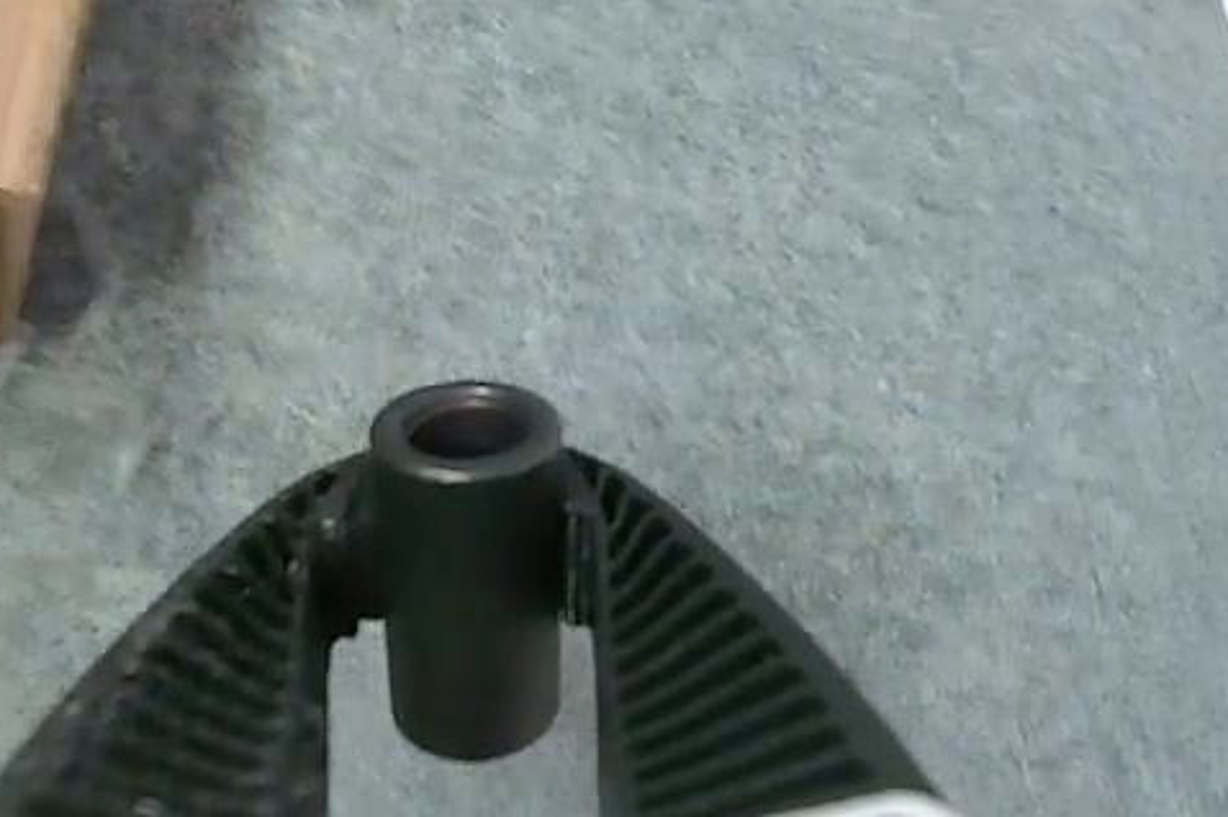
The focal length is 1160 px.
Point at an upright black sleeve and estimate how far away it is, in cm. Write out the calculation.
Position in the image: (468, 579)
Edges: (442, 756), (458, 384)
Span in pixels = √((458 − 442)² + (756 − 384)²) = 372 px
Physical span ≈ 4.2 cm
Depth = focal length × physical span ÷ span in pixels = 1160 × 4.2 ÷ 372 = 13.1 cm
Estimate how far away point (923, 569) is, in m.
0.311
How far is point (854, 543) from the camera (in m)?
0.307
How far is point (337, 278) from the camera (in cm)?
28.8
